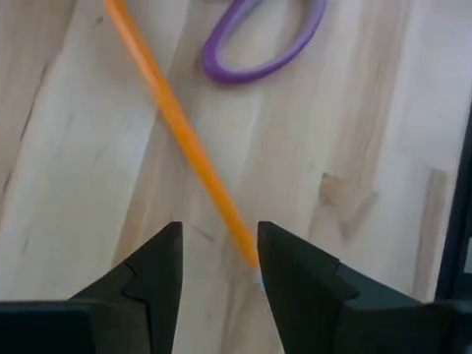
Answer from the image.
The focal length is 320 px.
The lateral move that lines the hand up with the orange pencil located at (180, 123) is 1.6 centimeters to the left.
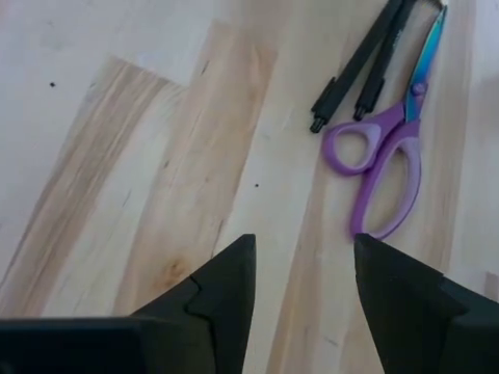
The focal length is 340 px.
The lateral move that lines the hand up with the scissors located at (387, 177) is 6.7 centimeters to the right.
